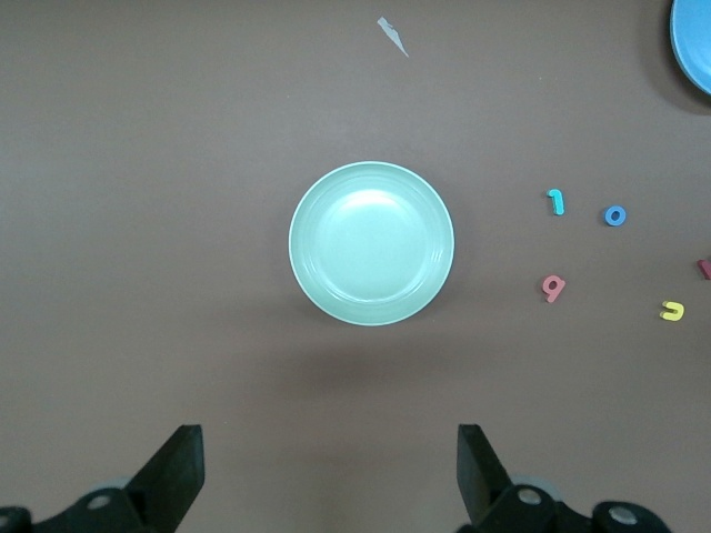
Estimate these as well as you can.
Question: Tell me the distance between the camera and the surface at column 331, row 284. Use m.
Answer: Around 0.539 metres.

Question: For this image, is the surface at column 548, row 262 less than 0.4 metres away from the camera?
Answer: No.

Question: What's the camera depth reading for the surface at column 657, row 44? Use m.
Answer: Around 0.502 metres.

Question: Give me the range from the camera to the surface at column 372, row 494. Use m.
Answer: Around 0.593 metres.

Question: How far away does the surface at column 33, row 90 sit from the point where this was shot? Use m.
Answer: Around 0.516 metres.

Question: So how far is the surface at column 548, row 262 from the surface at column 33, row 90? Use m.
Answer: Around 0.666 metres.

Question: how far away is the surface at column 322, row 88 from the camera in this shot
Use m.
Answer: Around 0.513 metres.

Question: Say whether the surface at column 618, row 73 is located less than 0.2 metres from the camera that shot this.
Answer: No.

